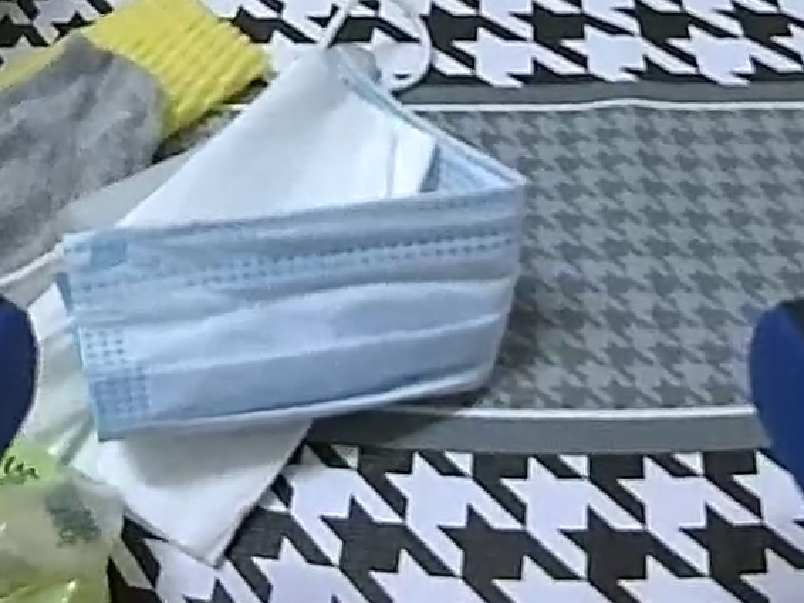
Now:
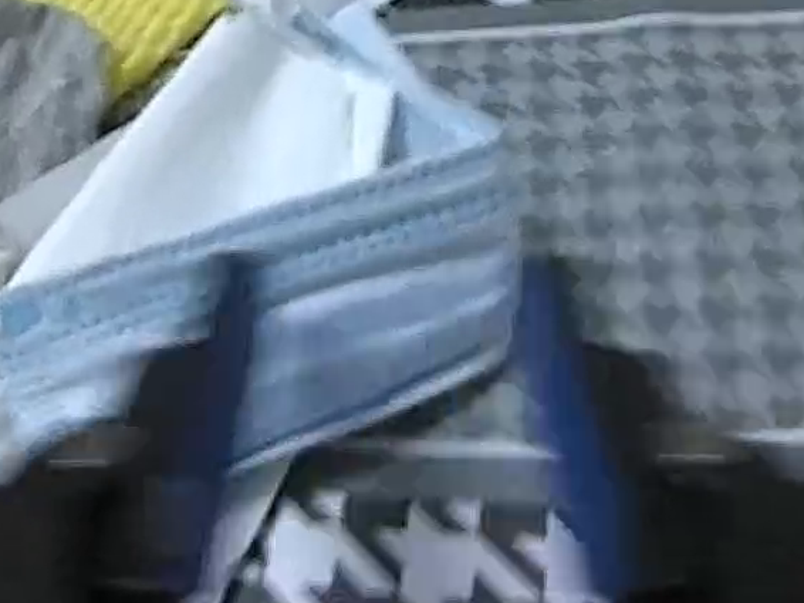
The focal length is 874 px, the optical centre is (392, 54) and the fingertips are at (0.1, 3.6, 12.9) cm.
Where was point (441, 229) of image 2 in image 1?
[467, 251]
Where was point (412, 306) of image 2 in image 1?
[430, 312]
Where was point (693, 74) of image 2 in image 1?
[652, 145]
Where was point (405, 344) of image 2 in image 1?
[420, 342]
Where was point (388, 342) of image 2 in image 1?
[408, 338]
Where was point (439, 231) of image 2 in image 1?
[465, 252]
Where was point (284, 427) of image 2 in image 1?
[314, 392]
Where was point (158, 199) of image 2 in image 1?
[226, 198]
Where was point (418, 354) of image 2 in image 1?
[428, 352]
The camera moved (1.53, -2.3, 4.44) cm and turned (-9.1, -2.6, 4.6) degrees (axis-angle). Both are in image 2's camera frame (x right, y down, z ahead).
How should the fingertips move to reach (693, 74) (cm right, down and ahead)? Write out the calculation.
In image 1: (652, 145)
Lens distortion: small
Corrected for the turn = (652, 145) rotated by (9.1, 2.6, -4.6) degrees = (696, -17)
Shift in y = -17 - 74 = -91 px
Pixels from centre = -17 - 54 = -71 px
Depth = (focal length * move down - pixels from centre * move ahead) / shift = (874 * (-2.3) - (-71) * 4.44) / (-91) = (-2010.2 - (-315.24)) / (-91) = -1694.96 / (-91) = 18.6 cm
Right of the camera ~ 6.7 cm
Down from the camera ~ 0.4 cm
From the fingertips = (right, down, depth) - fingertips = (6.7, 0.4, 18.6) - (0.1, 3.6, 12.9) = (6.6, -3.2, 5.7) cm
Is that point where the fingertips would close? no
